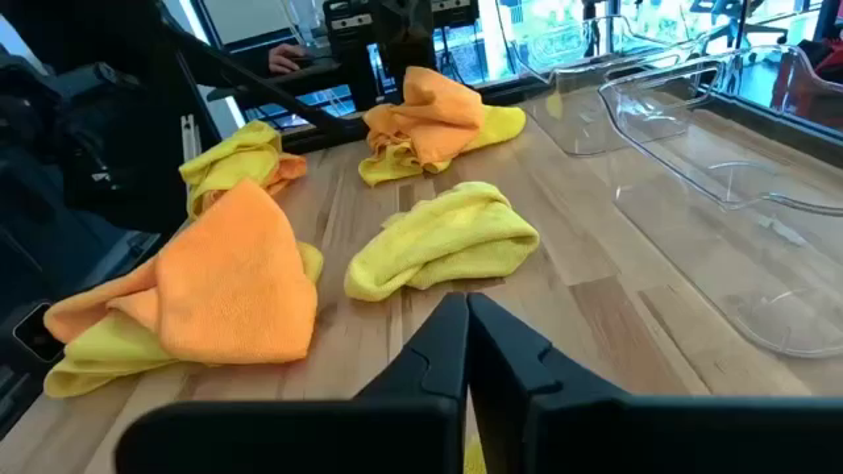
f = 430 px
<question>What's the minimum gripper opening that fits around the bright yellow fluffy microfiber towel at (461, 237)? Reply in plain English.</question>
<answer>Looks like 2.7 inches.</answer>
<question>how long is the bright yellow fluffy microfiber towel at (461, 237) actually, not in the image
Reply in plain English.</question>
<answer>Looks like 5.7 inches.</answer>
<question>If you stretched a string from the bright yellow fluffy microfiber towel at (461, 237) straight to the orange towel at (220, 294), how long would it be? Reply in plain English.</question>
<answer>The distance is about 7.9 inches.</answer>
